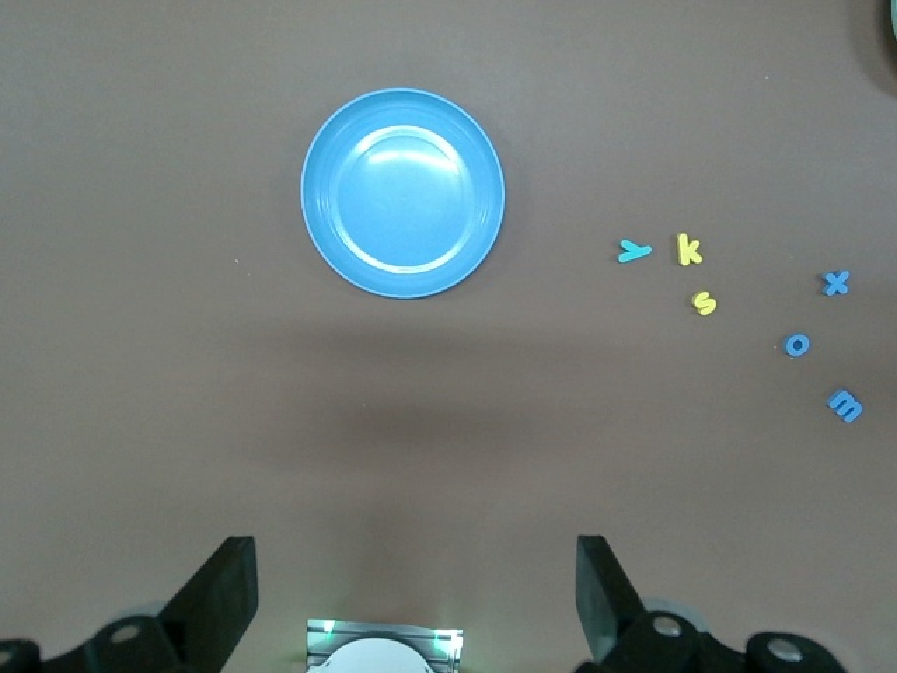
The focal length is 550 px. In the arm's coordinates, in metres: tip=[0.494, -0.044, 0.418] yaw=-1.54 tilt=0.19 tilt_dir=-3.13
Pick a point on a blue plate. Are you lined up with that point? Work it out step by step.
Blue plate: at (402, 182)
Going straight down, the gripper lands at: (443, 290)
Error right in the picture ≈ -0.038 m
Error up in the picture ≈ 0.110 m
Picture right, in the arm's axes = (cos(yaw), sin(yaw)) = (cos(-1.54), sin(-1.54)) = (0.031, -1.000)
Picture up, in the arm's axes = (-sin(yaw), cos(yaw)) = (1.000, 0.031)
Move = error right * picture right + error up * picture up = -0.038 * (0.031, -1.000) + 0.110 * (1.000, 0.031) = (0.109, 0.041) m
Target = tip + move = (0.494, -0.044) + (0.109, 0.041) = (0.603, -0.003) m
Distance to move = sqrt(0.109^2 + 0.041^2) = 0.116 m
Lined up (within 0.02 m)? 0.116 >= 0.02, so no
